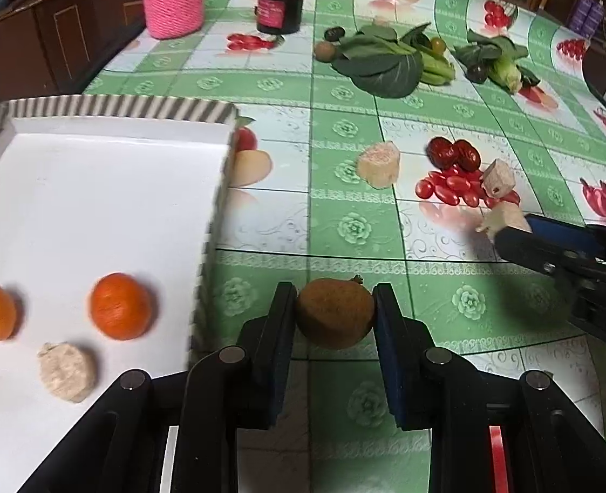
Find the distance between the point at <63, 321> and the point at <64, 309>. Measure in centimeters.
The distance separating the point at <63, 321> and the point at <64, 309> is roughly 0.7 cm.
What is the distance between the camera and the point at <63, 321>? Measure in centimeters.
The estimated depth of the point at <63, 321> from the camera is 14.6 cm.
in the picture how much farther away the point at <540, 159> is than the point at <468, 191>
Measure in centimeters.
The camera's distance to the point at <540, 159> is greater than its distance to the point at <468, 191> by 3.4 cm.
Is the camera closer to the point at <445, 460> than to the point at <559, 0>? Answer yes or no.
Yes
